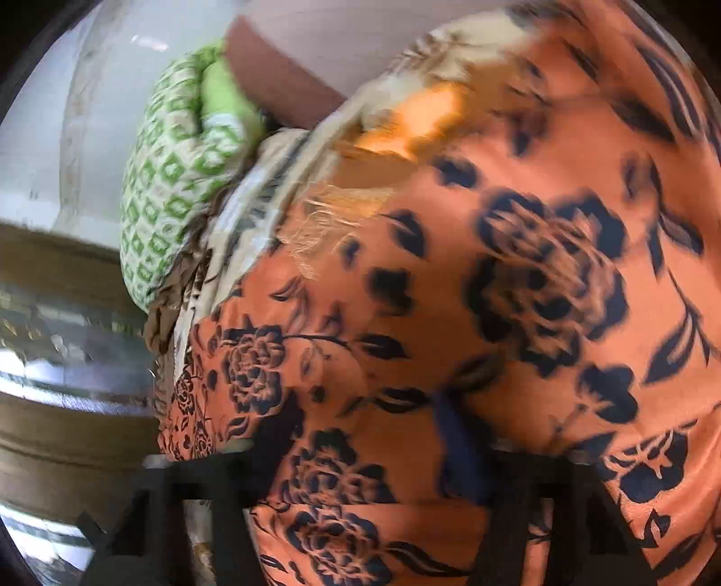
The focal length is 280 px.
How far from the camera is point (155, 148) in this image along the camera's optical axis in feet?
0.760

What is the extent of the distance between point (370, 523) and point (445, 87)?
266 millimetres

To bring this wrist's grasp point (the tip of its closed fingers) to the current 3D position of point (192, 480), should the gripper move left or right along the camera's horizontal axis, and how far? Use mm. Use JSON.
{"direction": "left", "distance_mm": 53}

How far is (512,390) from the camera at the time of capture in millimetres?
93

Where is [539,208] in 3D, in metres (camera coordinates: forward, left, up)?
(0.090, -0.070, 0.044)

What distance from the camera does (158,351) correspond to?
44.7 centimetres

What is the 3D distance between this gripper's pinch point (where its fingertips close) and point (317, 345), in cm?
5.0

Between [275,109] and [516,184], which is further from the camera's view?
[275,109]

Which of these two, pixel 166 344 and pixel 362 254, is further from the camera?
pixel 166 344

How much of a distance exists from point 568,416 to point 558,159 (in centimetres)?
10.4

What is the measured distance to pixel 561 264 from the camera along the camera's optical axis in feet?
0.271

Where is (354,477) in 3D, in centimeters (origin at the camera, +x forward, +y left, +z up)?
(12.6, 0.6, -8.2)

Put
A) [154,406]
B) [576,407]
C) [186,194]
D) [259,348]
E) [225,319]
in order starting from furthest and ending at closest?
[154,406] → [186,194] → [225,319] → [259,348] → [576,407]

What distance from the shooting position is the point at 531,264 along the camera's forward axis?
0.297 feet

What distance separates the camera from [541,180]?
89 millimetres

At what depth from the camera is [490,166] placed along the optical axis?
0.103 meters

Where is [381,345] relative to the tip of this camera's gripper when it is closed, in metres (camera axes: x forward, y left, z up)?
(0.002, -0.007, 0.023)

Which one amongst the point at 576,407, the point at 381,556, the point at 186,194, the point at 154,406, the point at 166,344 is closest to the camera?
the point at 576,407

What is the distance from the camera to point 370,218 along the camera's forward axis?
152 mm

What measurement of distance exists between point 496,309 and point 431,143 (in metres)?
0.104

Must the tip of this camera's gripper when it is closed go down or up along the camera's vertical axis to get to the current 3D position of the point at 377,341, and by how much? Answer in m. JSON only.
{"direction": "up", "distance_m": 0.025}

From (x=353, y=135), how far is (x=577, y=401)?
240 mm

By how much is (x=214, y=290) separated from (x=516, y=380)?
1.104 ft

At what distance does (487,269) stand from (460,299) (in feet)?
0.055

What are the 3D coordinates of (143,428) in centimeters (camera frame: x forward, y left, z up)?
(65.8, 75.1, -37.5)

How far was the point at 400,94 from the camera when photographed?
0.176m
